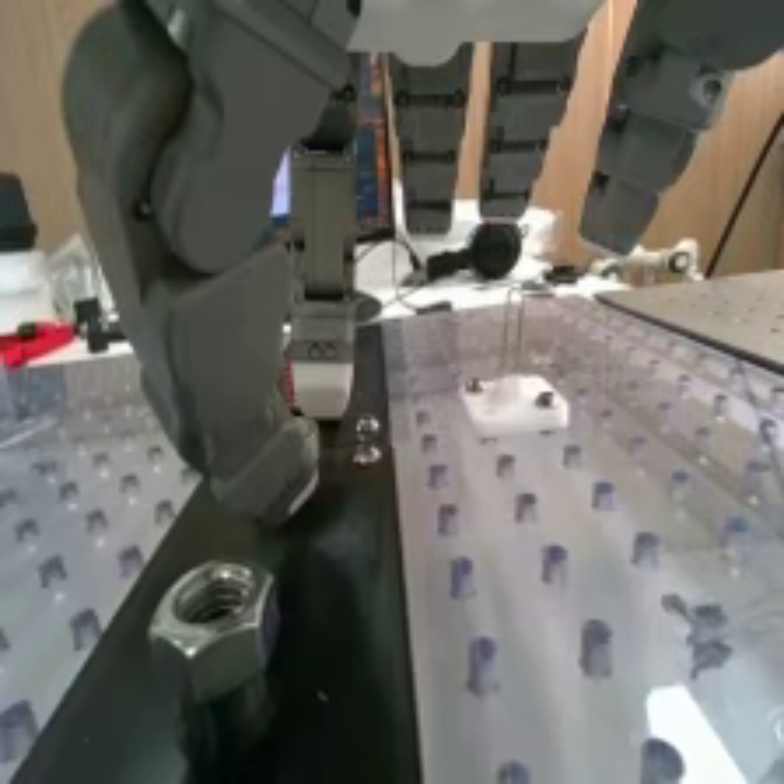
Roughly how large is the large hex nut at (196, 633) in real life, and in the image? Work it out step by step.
Actual size ≈ 2.0 cm
Edge pixels: (152, 633), (274, 633)
Apparent size = 274 − 152 = 122 px
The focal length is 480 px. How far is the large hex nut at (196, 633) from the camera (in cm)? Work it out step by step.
Distance from the camera = focal length × actual size / apparent size = 480 × 2.0 / 122 = 7.9 cm
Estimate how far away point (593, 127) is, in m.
2.422
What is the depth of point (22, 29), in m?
2.309
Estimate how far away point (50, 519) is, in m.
0.172
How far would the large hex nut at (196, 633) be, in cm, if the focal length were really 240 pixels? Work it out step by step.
Distance from the camera = focal length × actual size / apparent size = 240 × 2.0 / 122 = 3.9 cm
